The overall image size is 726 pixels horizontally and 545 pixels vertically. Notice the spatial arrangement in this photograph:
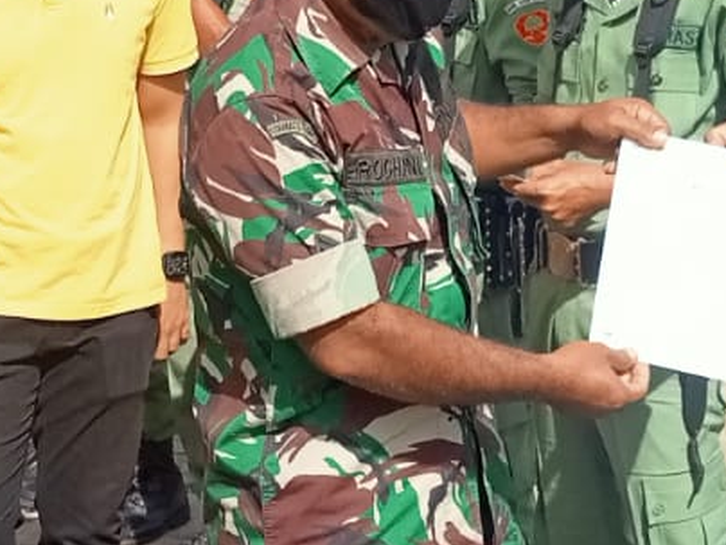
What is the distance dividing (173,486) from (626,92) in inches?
86.4

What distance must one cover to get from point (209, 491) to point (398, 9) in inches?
32.4

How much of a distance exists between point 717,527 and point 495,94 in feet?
4.44

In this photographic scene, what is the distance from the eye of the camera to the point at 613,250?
2.74 meters

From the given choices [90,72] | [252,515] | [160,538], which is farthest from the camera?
[160,538]

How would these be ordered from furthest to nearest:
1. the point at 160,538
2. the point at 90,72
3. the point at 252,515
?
the point at 160,538 > the point at 90,72 > the point at 252,515

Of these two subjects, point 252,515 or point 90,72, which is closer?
point 252,515

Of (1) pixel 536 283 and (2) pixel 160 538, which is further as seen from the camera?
(2) pixel 160 538

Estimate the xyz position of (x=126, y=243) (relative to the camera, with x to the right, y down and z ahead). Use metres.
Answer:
(-0.52, -0.07, 3.74)

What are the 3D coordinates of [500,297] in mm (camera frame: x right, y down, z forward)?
(326, 57, 4020)

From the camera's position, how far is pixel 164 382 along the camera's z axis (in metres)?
5.27

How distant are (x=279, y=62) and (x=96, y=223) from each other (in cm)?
131

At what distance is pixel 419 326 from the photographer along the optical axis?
244 centimetres

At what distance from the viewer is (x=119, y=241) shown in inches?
146

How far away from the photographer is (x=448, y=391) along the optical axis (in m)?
2.48

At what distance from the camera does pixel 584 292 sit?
12.2 ft

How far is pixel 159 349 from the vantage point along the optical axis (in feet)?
12.9

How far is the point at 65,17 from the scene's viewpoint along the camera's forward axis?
12.0ft

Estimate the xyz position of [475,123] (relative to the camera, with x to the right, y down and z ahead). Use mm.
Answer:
(227, -302, 3406)

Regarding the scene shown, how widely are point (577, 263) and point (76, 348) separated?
1108 mm

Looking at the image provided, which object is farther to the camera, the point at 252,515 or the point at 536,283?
the point at 536,283

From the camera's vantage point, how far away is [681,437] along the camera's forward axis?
3.62 m

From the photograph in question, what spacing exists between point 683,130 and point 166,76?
1.22m
